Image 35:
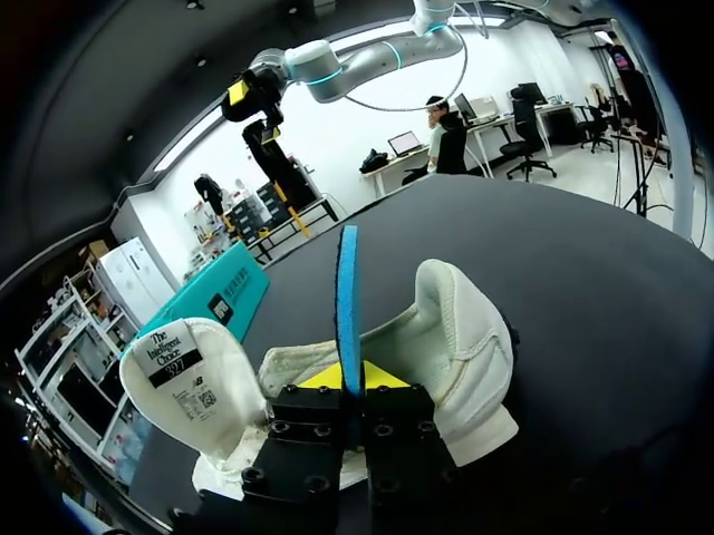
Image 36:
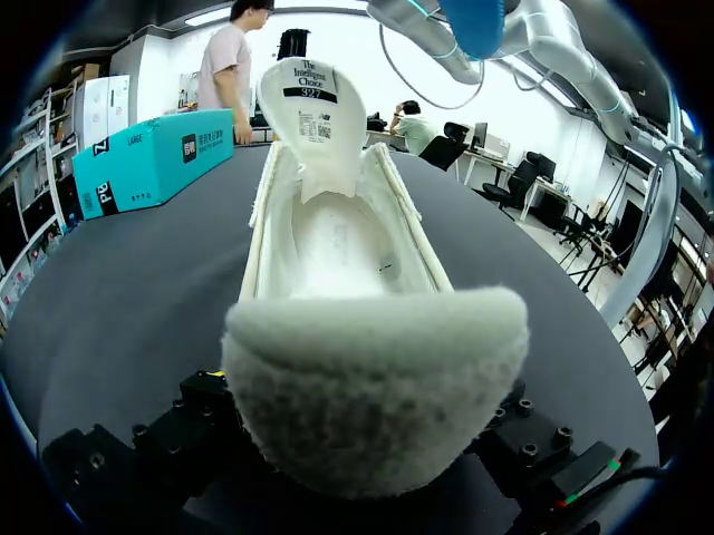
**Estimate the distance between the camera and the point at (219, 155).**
around 19.4 in

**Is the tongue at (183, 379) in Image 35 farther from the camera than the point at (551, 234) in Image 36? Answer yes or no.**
no

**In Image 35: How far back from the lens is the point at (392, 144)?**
around 100.2 in

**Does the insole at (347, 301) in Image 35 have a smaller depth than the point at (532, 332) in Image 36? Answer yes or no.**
yes

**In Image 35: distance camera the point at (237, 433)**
around 4.3 in

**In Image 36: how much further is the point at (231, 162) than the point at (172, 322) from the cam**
around 15.3 in

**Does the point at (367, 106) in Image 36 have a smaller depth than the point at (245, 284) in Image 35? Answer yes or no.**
no

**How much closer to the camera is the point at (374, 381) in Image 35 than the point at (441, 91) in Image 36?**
87.7 in

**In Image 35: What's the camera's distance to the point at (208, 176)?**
around 84.4 in

